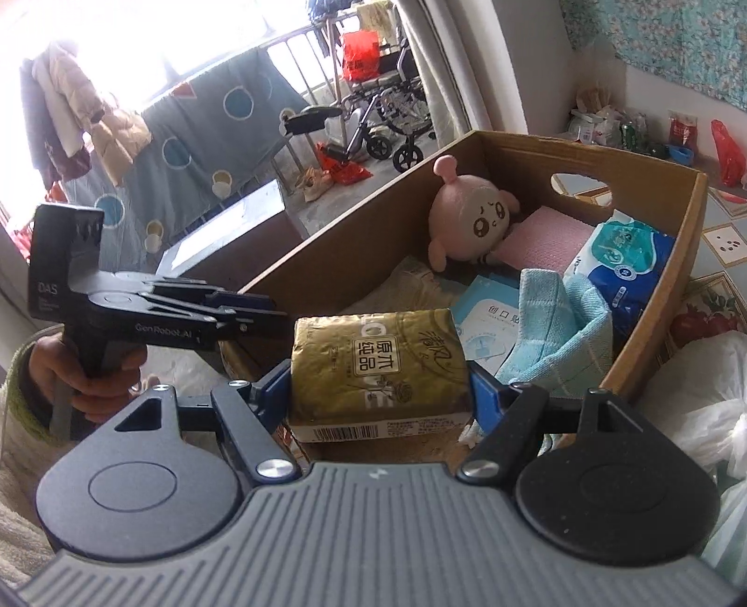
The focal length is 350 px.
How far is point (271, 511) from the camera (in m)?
0.05
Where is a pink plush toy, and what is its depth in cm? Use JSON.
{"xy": [467, 220], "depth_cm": 36.8}
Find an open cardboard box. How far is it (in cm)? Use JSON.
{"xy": [654, 327], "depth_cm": 16.1}
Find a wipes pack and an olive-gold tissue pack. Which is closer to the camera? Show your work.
Wipes pack: at (626, 262), depth ≈ 26.2 cm
Olive-gold tissue pack: at (378, 369), depth ≈ 12.1 cm
Depths: 12.1 < 26.2
Closer to the camera: olive-gold tissue pack
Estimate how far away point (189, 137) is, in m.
1.89
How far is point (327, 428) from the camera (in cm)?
11.3
